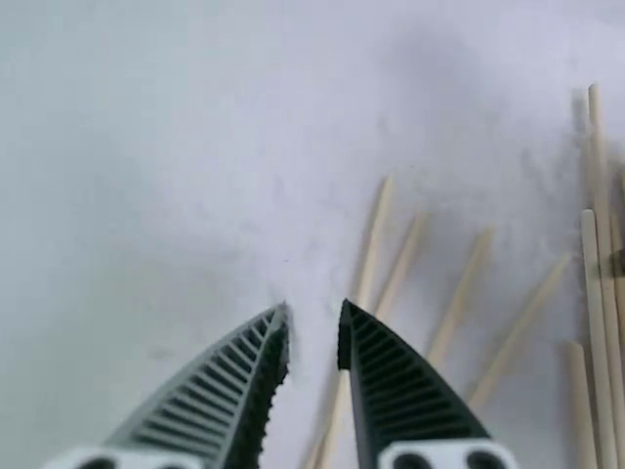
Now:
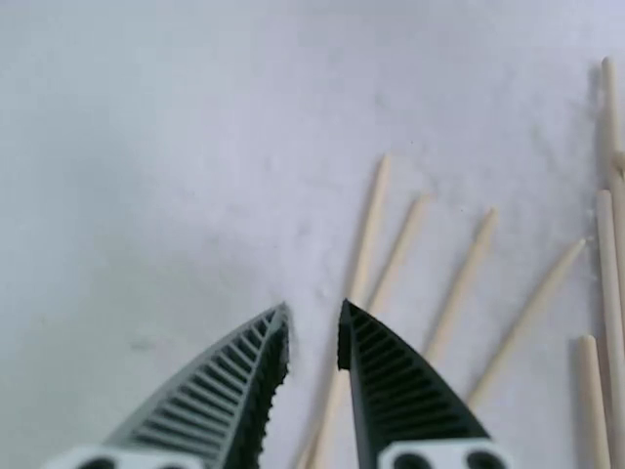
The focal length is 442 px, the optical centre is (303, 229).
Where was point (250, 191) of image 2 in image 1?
[262, 210]
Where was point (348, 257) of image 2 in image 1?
[353, 271]
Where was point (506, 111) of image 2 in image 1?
[498, 138]
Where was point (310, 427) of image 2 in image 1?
[317, 430]
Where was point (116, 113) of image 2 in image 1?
[137, 136]
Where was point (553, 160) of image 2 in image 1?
[541, 183]
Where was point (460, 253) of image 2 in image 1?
[457, 268]
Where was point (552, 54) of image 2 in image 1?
[540, 86]
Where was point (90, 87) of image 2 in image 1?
[112, 111]
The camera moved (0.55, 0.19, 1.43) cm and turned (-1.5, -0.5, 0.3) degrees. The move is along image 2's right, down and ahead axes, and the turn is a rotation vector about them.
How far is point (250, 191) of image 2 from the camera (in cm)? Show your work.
Same point in image 1: (262, 210)
Lens distortion: small
Without the rotation = (262, 210) rotated by (1.5, 0.5, -0.3) degrees = (266, 199)
Disparity in x = 266 − 250 = 16 px
Pixels from centre = 266 − 303 = -37 px
Depth = (focal length × move right − pixels from centre × move ahead) ÷ disparity = (442 × 0.55 − (-37) × 1.43) ÷ 16 = (243.1 − (-52.91)) ÷ 16 = 296.01 ÷ 16 = 18.5 cm
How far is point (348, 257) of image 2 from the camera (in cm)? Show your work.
Same point in image 1: (353, 271)
Lens distortion: small
Without the rotation = (353, 271) rotated by (1.5, 0.5, -0.3) degrees = (357, 259)
Disparity in x = 357 − 348 = 9 px, too small to triangulate
Depth by eye ≈ 18.2 cm
